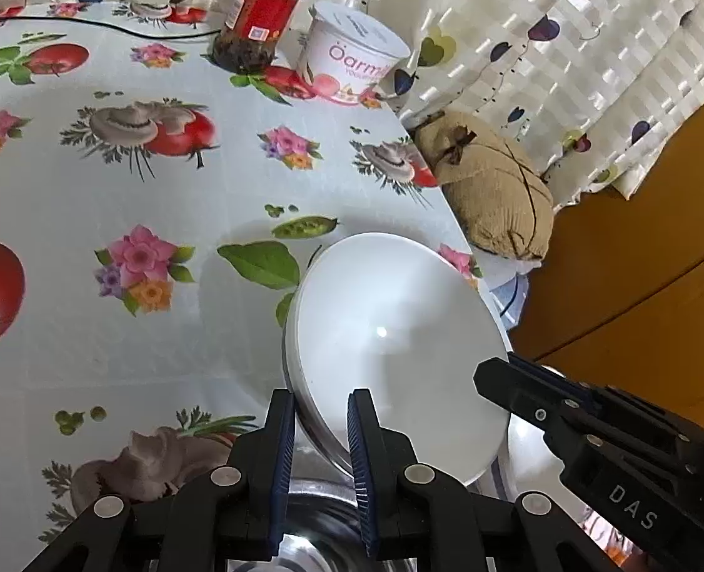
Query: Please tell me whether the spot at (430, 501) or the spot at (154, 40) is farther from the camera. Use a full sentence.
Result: Of the spot at (430, 501) and the spot at (154, 40), the camera is farther from the spot at (154, 40).
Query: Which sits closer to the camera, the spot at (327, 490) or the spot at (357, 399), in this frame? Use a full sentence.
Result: Depth-wise, of the spot at (327, 490) and the spot at (357, 399), the nearer is the spot at (357, 399).
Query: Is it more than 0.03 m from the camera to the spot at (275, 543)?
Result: Yes.
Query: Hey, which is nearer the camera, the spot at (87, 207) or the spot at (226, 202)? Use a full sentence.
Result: The nearer to the camera, of the spot at (87, 207) and the spot at (226, 202), is the spot at (87, 207).
